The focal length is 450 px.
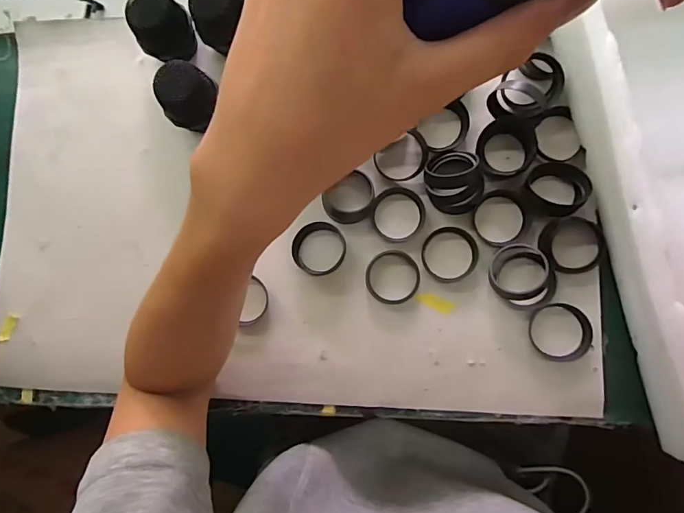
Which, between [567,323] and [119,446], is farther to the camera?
[567,323]

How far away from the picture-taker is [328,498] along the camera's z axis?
363 millimetres

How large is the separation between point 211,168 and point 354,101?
6.1 cm

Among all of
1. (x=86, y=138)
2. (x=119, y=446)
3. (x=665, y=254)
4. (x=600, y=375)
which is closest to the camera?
(x=119, y=446)

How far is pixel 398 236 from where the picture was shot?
37.3 centimetres

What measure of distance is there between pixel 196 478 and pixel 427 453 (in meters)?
0.26

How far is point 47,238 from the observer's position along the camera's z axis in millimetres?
406

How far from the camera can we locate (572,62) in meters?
0.34

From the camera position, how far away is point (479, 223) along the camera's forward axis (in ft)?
1.22

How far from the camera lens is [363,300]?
37.3 cm

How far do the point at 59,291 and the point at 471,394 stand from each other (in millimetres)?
374

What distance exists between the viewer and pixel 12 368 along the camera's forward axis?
39.2 cm

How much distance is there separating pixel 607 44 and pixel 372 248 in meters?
0.22

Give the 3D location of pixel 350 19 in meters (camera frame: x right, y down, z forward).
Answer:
(0.002, -0.072, 0.135)

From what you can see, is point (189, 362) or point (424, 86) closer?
point (424, 86)

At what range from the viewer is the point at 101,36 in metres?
0.41

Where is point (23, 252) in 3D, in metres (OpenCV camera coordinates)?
(-0.294, -0.004, 0.400)

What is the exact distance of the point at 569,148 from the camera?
1.193 feet

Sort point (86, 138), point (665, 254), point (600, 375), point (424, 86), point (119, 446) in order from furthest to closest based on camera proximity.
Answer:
point (86, 138), point (600, 375), point (665, 254), point (119, 446), point (424, 86)

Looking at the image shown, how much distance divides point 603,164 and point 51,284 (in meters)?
0.47

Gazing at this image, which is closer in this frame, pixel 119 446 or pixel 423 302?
pixel 119 446

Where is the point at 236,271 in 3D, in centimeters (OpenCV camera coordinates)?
(-4.7, 0.6, 19.5)

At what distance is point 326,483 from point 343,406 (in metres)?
0.06
